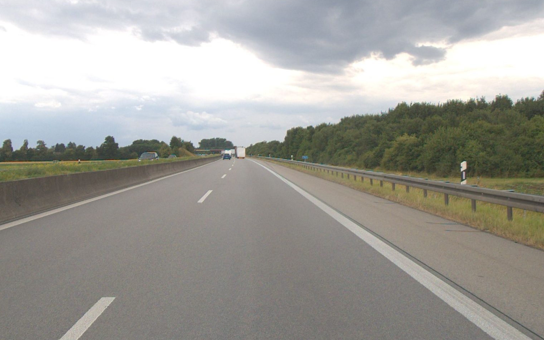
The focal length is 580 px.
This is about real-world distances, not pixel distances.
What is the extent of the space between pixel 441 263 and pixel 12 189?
10206mm

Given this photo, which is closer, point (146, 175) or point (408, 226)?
point (408, 226)

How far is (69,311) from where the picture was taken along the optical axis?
5646 millimetres

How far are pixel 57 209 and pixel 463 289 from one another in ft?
40.1

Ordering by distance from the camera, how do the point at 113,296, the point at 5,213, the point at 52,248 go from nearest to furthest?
the point at 113,296
the point at 52,248
the point at 5,213

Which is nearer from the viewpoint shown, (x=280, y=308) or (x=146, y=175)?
(x=280, y=308)

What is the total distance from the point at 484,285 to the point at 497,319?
144cm

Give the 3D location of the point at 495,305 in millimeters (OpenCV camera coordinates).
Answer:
(2281, 1314, 6038)

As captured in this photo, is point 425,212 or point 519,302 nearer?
point 519,302

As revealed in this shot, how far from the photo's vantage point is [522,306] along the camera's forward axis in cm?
599

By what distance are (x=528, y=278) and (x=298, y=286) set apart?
2954 mm

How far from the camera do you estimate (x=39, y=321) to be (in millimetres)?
5340

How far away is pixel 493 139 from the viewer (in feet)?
233

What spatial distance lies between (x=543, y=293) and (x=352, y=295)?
2.13 m

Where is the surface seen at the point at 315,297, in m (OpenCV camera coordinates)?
(0.47, 1.31, 6.31)

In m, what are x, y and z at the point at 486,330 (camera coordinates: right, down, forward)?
(1.88, 1.34, 5.17)

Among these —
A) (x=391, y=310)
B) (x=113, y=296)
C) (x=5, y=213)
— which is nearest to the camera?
(x=391, y=310)

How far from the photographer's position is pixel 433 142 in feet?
255

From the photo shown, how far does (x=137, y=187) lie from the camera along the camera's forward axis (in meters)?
26.3

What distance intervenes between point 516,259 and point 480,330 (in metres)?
3.90

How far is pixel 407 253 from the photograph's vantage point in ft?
29.7

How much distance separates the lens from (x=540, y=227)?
1120 centimetres

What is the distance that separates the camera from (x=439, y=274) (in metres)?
7.60
